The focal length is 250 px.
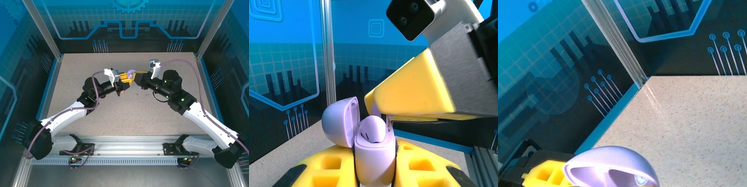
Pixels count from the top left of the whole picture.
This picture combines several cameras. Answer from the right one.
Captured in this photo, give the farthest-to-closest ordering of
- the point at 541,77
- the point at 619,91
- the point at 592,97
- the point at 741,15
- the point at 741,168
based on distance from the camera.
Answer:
the point at 619,91 > the point at 592,97 > the point at 541,77 > the point at 741,15 > the point at 741,168

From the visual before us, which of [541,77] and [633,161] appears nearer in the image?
[633,161]

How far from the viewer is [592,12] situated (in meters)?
0.827

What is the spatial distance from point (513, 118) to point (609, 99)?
0.350 meters

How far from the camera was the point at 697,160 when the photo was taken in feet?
1.771

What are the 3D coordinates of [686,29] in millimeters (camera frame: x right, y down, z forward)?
(174, -175, 698)

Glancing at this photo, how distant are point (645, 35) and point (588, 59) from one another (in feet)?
0.669

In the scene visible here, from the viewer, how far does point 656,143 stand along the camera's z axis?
2.109ft

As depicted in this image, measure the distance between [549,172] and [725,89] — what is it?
0.621m

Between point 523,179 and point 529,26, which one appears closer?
point 523,179

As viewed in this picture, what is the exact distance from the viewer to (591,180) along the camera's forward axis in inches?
4.37

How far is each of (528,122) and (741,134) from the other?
56.7 centimetres

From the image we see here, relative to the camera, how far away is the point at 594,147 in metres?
0.766

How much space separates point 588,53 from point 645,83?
0.236 metres

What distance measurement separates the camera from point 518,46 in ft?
2.260

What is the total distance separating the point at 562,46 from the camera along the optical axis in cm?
77.6

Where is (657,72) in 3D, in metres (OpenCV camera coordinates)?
(0.125, -0.074, 0.910)

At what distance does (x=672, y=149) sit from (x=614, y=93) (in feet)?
1.247

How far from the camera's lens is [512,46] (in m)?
0.677

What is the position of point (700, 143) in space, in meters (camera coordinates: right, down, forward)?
(0.181, 0.116, 0.572)

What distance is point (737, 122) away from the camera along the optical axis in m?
0.565

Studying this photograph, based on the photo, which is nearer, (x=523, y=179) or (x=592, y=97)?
(x=523, y=179)

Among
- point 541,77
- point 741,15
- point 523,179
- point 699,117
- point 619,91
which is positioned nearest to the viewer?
point 523,179
